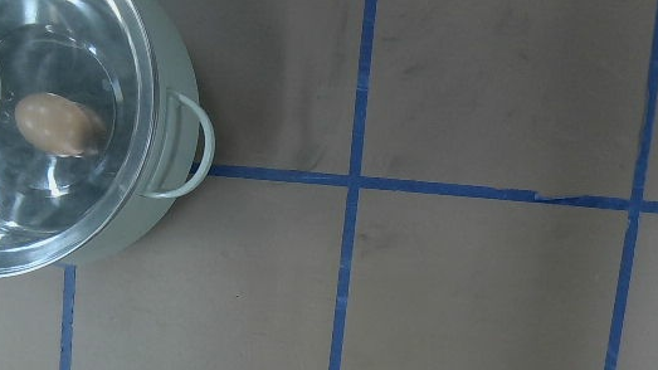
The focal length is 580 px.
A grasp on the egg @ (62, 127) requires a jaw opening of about 4.0 cm.
